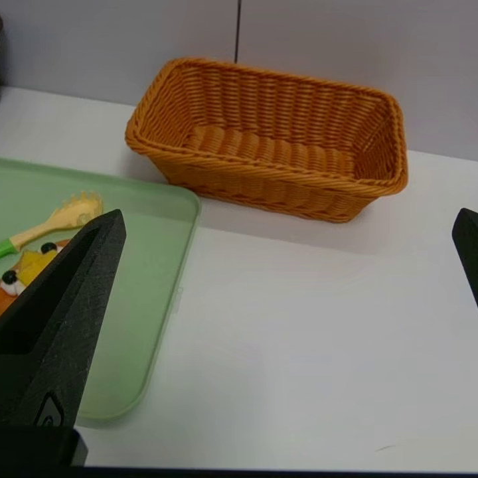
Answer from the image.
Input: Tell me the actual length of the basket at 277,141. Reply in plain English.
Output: close to 28.7 cm
